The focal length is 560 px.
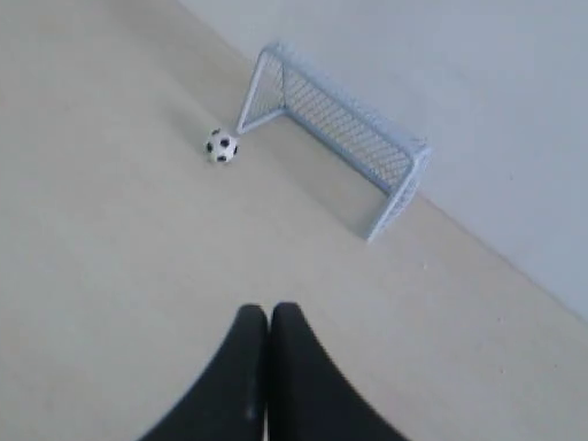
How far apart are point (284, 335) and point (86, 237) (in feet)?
1.450

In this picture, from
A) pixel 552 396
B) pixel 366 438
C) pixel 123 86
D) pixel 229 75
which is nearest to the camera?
pixel 366 438

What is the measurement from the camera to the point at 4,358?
16.37 inches

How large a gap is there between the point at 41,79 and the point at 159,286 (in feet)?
0.961

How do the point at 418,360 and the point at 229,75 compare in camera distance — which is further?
the point at 229,75

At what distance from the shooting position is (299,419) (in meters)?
0.077

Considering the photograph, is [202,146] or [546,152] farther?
[202,146]

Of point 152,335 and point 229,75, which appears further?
point 229,75

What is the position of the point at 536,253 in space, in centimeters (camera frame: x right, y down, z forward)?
(26.1, 3.5, 62.5)

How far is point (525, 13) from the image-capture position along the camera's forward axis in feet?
1.682

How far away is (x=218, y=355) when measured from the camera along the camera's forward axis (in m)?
0.093

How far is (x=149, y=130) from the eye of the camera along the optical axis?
2.019 ft

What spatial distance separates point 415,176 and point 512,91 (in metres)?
0.124

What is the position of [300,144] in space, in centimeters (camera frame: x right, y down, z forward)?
(0.8, -9.2, 68.0)

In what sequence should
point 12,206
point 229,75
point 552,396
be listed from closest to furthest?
point 12,206 → point 552,396 → point 229,75

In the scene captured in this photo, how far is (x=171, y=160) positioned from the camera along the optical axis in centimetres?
59.6

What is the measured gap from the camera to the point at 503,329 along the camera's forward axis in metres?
0.587

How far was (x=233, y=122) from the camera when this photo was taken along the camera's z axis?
0.668 m

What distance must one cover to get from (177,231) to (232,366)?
0.459m

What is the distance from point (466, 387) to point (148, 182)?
14.11 inches

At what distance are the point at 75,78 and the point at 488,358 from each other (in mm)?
528

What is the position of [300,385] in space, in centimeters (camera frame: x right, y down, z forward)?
(0.1, 2.4, 8.6)

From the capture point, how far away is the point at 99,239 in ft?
1.657
